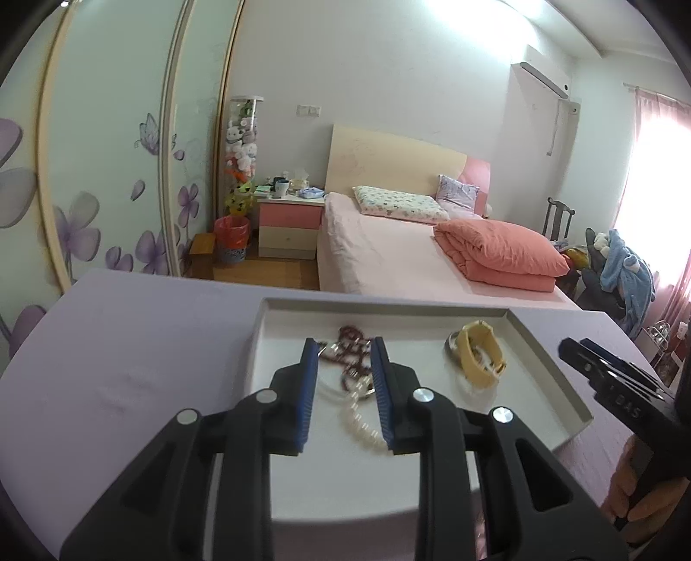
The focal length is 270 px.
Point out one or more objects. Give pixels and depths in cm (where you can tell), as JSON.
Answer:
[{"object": "white pearl strand", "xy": [361, 427]}, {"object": "silver metal bangle", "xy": [451, 345]}, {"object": "shallow white rectangular tray", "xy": [546, 361], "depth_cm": 24.6}, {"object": "wide strap", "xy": [477, 354]}, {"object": "dark red beaded bracelet", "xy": [352, 341]}]

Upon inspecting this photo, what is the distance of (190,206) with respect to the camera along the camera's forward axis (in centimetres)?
144.0

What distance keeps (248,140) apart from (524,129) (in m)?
2.593

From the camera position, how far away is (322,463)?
159mm

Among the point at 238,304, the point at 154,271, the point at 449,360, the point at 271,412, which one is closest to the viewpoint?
the point at 271,412

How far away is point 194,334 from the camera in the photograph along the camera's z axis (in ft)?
0.797

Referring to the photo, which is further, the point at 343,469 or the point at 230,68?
the point at 230,68

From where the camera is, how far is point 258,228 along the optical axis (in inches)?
70.88

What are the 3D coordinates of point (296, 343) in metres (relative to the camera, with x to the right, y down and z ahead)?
(-0.049, 0.062, 0.260)

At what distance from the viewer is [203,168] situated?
153.7cm

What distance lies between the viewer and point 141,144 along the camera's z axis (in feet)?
2.558

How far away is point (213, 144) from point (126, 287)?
6.012ft

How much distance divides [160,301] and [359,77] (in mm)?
2126

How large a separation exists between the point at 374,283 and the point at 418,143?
4.986ft

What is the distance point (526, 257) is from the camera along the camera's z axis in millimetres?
1089

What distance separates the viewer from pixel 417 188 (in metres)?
2.075

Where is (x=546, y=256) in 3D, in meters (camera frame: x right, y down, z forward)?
(1.065, -0.131, 1.105)

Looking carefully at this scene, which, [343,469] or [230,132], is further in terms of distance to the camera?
[230,132]
